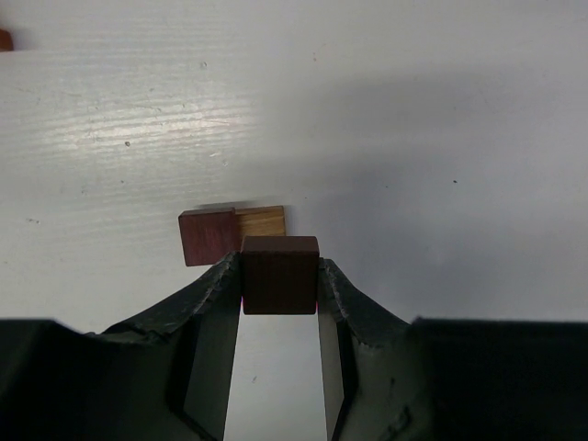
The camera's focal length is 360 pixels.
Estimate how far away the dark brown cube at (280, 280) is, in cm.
14.5
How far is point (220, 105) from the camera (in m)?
0.208
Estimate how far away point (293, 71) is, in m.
0.206
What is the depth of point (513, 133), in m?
0.222
